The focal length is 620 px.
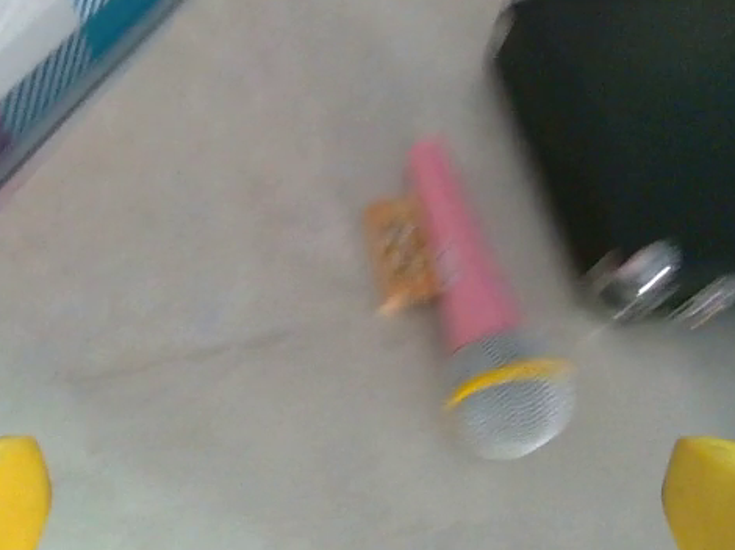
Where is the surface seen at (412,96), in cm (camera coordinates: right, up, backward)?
(2.9, 11.8, -40.1)

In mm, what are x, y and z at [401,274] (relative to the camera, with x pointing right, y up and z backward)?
(18, 1, -326)

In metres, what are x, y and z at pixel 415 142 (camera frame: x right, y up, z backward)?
(0.030, 0.083, -0.384)

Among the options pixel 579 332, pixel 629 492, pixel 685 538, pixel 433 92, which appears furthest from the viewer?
pixel 433 92

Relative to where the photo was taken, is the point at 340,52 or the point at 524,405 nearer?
the point at 524,405

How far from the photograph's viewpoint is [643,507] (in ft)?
0.989

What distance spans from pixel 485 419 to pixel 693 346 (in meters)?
0.148

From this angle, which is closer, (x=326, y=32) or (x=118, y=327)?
(x=118, y=327)

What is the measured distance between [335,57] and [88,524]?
31.0cm

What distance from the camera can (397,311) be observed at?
13.05 inches

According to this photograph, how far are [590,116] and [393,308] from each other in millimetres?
145

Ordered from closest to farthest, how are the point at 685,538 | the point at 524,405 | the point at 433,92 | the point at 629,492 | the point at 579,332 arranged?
the point at 685,538, the point at 524,405, the point at 629,492, the point at 579,332, the point at 433,92

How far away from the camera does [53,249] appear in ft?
1.073

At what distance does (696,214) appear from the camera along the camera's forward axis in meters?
0.299

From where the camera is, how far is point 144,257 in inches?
13.02

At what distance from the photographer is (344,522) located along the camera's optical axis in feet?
0.931

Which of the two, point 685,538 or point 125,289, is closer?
point 685,538

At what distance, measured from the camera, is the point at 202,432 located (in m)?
0.294

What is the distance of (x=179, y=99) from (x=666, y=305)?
12.04 inches

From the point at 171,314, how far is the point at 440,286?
14.0 cm

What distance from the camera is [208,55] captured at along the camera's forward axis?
1.314ft

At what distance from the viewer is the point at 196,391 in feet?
0.990

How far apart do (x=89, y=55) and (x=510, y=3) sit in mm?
298
